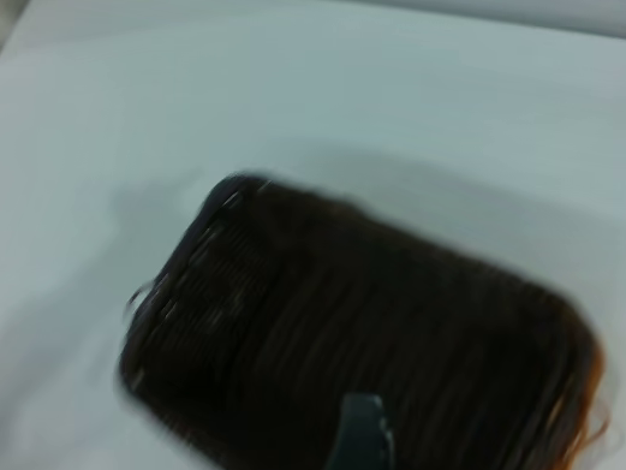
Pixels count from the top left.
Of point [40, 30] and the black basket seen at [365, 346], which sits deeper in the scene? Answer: The farther one is point [40, 30].
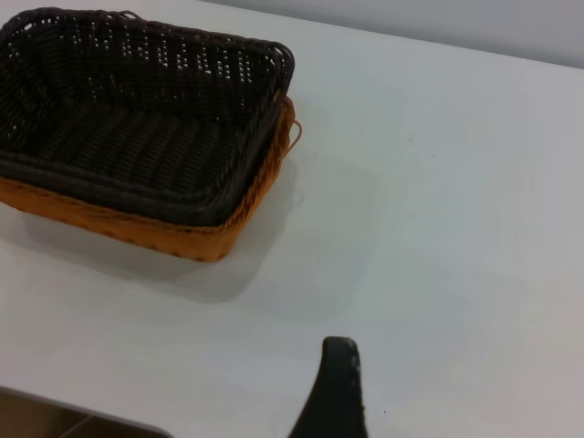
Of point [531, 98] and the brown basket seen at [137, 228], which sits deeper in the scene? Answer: The farther one is point [531, 98].
